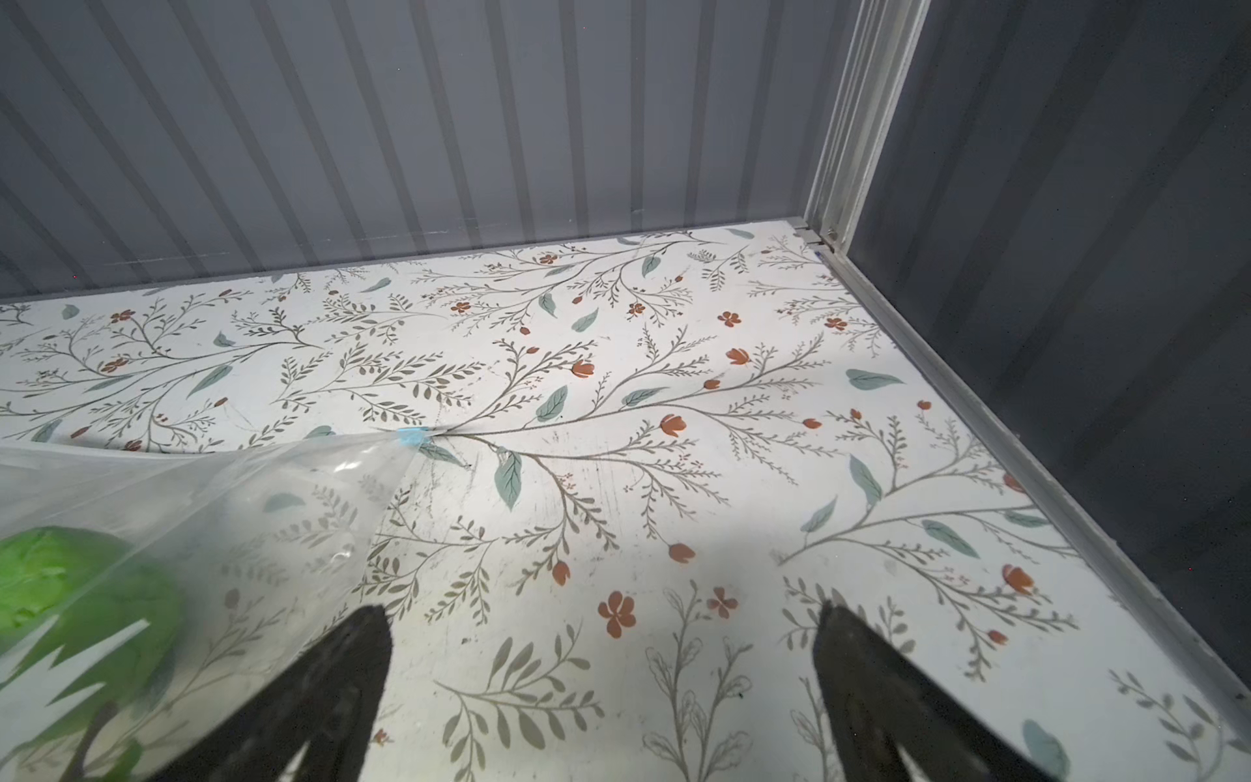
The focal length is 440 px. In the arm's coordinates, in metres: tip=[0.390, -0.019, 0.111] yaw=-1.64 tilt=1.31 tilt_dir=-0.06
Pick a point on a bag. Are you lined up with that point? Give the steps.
Bag: pixel (202, 500)
Where the gripper would land if it went straight down: (608, 746)
Error right in the picture ≈ -0.224 m
Error up in the picture ≈ 0.105 m
Picture right, in the arm's axes = (cos(yaw), sin(yaw)) = (cos(-1.64), sin(-1.64)) = (-0.069, -0.998)
Picture up, in the arm's axes = (-sin(yaw), cos(yaw)) = (0.998, -0.069)
Move = error right * picture right + error up * picture up = -0.224 * (-0.069, -0.998) + 0.105 * (0.998, -0.069) = (0.120, 0.216) m
Target = tip + move = (0.390, -0.019) + (0.120, 0.216) = (0.510, 0.197) m
Distance to move = sqrt(0.120^2 + 0.216^2) = 0.247 m
Lined up (within 0.02 m)? 0.247 >= 0.02, so no
